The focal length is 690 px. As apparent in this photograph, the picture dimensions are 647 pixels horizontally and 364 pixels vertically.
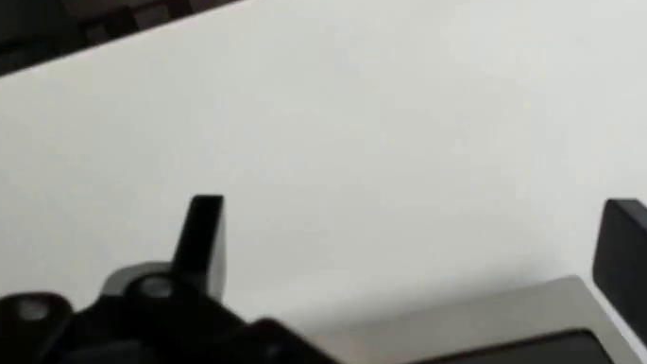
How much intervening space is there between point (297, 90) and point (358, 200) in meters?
0.097

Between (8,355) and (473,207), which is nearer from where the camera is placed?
(8,355)

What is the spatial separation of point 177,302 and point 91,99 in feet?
1.415

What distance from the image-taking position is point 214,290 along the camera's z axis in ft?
0.464

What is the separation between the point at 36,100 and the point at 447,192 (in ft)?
1.041

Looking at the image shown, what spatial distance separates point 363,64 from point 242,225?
0.509ft

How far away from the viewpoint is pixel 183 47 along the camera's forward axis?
19.54 inches

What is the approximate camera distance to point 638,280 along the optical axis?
147 mm

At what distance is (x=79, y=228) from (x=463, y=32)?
328 millimetres

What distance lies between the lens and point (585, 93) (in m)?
0.504

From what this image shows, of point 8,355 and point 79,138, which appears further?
point 79,138

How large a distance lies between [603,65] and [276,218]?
0.854 feet

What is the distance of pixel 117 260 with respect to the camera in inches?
21.57

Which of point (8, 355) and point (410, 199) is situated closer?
point (8, 355)

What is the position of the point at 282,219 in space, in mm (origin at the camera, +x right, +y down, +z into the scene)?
(-32, 29, 537)

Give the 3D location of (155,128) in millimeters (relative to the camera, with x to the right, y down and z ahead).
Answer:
(-127, -41, 515)

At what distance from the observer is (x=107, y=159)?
0.522 meters

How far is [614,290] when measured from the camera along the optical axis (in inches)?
6.21

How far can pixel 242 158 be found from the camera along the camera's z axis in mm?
522

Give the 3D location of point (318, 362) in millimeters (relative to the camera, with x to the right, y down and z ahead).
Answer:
(-1, 23, 92)

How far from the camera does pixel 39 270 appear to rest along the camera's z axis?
1.811ft
